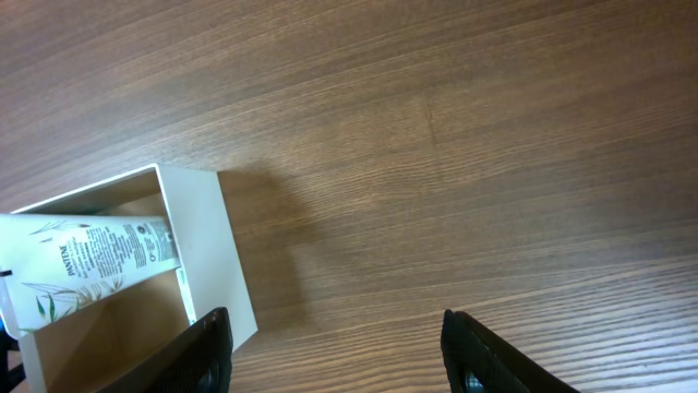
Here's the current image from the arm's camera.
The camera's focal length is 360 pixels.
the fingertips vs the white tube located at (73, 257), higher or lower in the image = Lower.
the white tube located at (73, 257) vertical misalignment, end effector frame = Down by 0.065 m.
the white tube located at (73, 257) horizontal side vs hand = Left.
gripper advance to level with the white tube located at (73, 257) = 0.125 m.
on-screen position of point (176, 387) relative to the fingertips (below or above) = Below.
